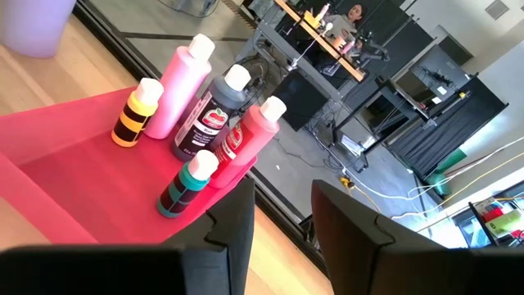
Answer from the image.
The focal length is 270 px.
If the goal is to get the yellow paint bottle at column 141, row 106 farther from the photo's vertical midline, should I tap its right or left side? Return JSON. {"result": "right"}
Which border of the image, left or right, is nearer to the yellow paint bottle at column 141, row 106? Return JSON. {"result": "left"}
